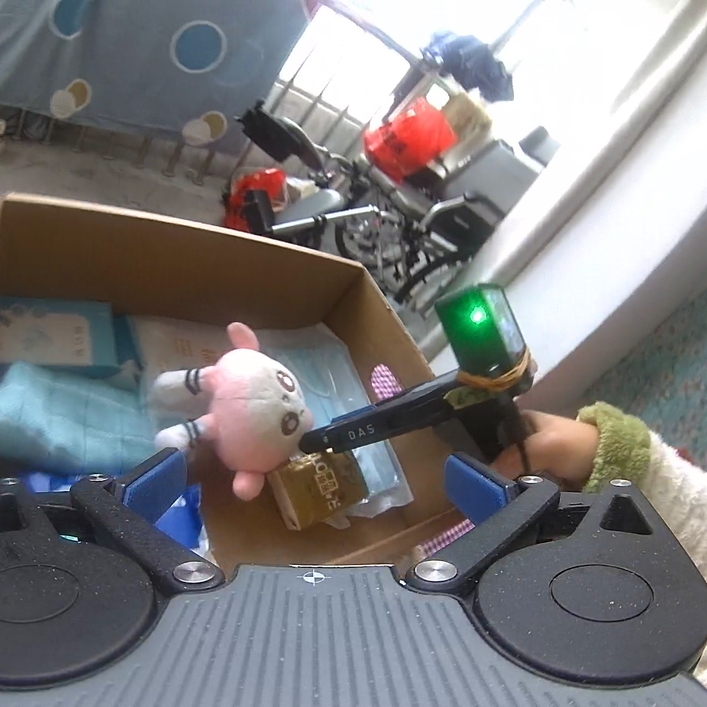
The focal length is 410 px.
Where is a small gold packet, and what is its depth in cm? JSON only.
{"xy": [320, 489], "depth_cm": 29.3}
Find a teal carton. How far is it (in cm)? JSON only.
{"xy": [47, 338], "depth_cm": 26.6}
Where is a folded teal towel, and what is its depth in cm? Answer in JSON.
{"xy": [42, 413], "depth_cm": 21.1}
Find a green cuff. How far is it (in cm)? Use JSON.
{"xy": [613, 451], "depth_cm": 22.9}
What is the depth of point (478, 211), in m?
1.166
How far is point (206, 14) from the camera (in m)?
1.025
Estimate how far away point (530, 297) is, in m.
0.982
